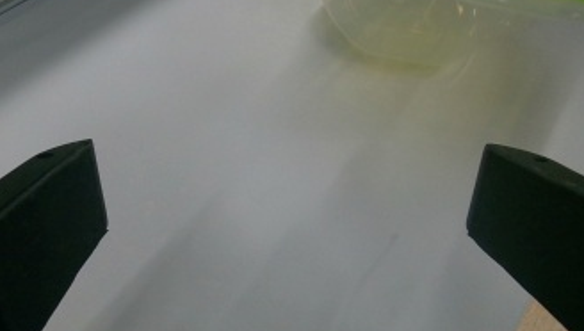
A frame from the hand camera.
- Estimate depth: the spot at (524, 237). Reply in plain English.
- The spot at (524, 237) appears at a camera distance of 7.8 cm.
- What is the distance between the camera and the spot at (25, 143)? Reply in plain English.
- The spot at (25, 143) lies at roughly 13.7 cm from the camera.
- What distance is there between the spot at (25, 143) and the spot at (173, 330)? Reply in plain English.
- The spot at (173, 330) lies at a distance from the spot at (25, 143) of about 9.0 cm.
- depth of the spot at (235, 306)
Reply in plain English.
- The distance between the lens and the spot at (235, 306) is 11.9 cm.
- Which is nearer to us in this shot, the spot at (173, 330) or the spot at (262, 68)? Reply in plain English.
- Checking the spot at (173, 330) against the spot at (262, 68), the one with less depth is the spot at (173, 330).
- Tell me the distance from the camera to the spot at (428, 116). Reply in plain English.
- The spot at (428, 116) sits 16.5 cm from the camera.
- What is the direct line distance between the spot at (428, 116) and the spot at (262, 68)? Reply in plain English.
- The spot at (262, 68) lies at a distance from the spot at (428, 116) of about 7.2 cm.
